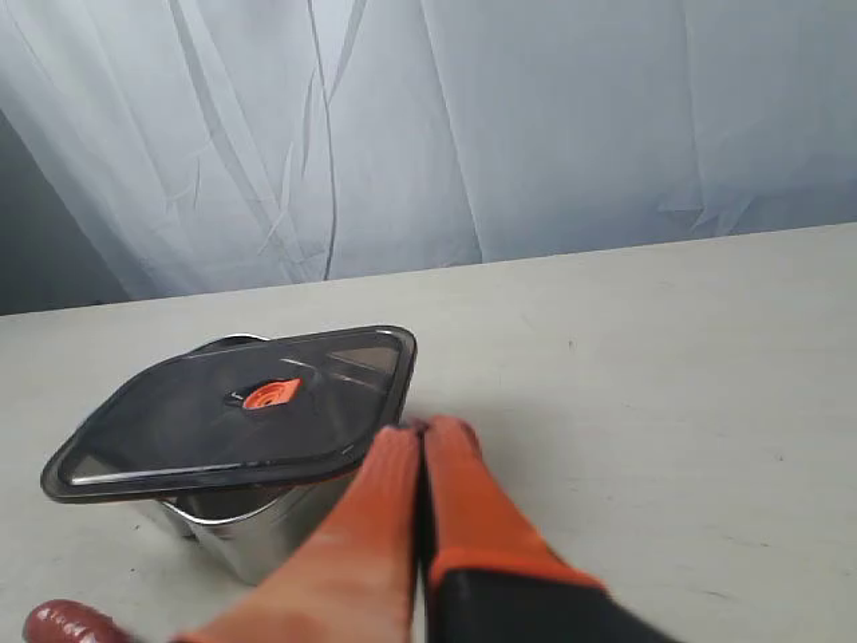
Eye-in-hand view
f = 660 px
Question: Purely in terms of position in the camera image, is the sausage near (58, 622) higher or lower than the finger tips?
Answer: In the camera image, the sausage near (58, 622) appears lower than the finger tips.

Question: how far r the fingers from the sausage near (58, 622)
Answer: Something like 370 mm.

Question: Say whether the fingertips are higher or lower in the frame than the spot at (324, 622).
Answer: In the frame, the fingertips appear higher than the spot at (324, 622).

